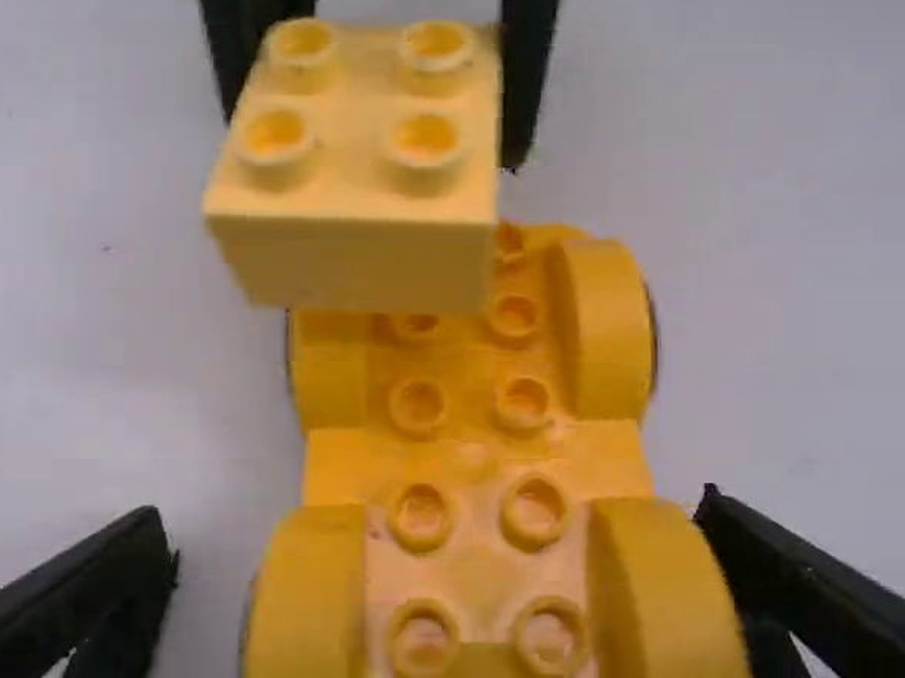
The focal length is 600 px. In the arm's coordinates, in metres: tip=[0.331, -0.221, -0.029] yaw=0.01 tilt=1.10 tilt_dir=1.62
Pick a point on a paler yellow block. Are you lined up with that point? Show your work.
Paler yellow block: pixel (351, 194)
Where the gripper would land, going straight down: (433, 534)
Offset right in the picture: about -0.005 m
Offset up in the picture: about 0.021 m
Picture right, in the arm's axes = (cos(yaw), sin(yaw)) = (cos(0.01), sin(0.01)) = (1.000, 0.010)
Picture up, in the arm's axes = (-sin(yaw), cos(yaw)) = (-0.010, 1.000)
Move = offset right * picture right + offset up * picture up = -0.005 * (1.000, 0.010) + 0.021 * (-0.010, 1.000) = (-0.005, 0.021) m
Target = tip + move = (0.331, -0.221) + (-0.005, 0.021) = (0.326, -0.200) m
Distance to move = sqrt((-0.005)^2 + 0.021^2) = 0.022 m
Lined up (within 0.02 m)? 0.022 >= 0.02, so no
